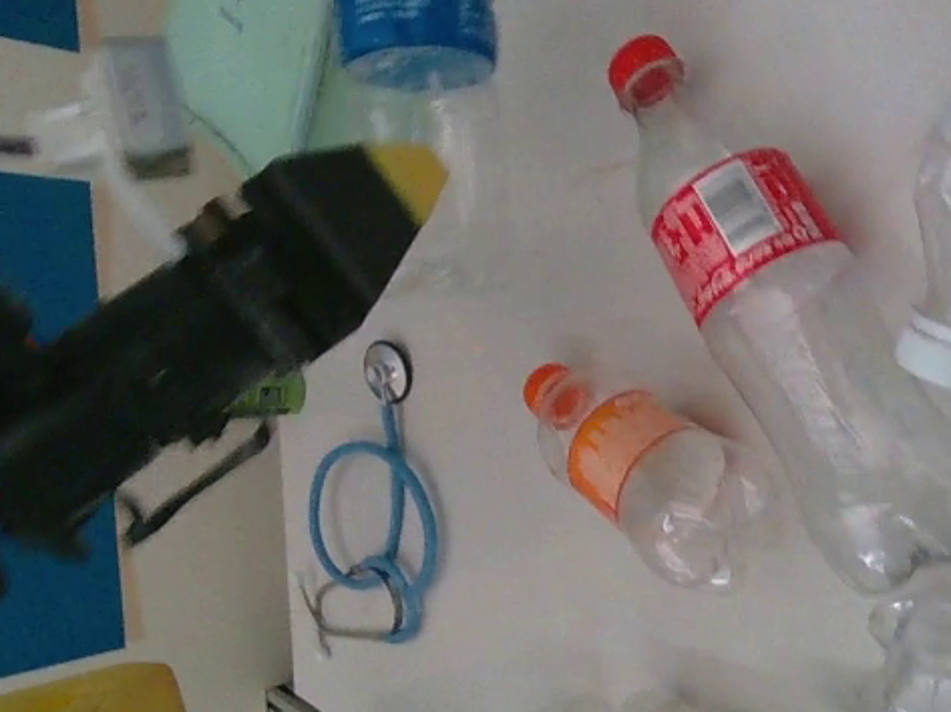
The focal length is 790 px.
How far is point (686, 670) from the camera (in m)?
0.39
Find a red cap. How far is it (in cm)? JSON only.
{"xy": [644, 71], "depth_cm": 32.9}
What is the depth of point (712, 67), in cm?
35.3
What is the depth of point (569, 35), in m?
0.42
